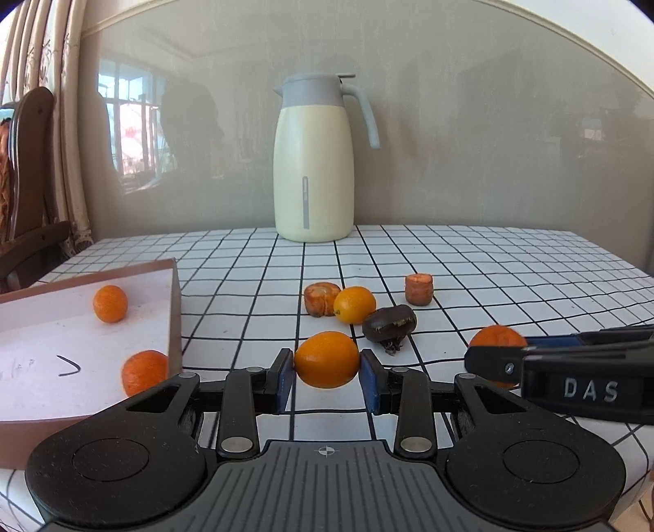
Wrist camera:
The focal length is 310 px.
Estimate how far from the lens the smooth orange at [327, 359] is. I need it in inches. Roughly is fine. Answer in JSON. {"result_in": 5}
The surface at [552, 101] is how far from the camera, in inches? Roughly is fine. Answer in JSON. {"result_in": 19}
Need the closer of the surface at [392, 230] and the surface at [340, 124] to the camera. Answer in JSON. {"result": "surface at [340, 124]"}
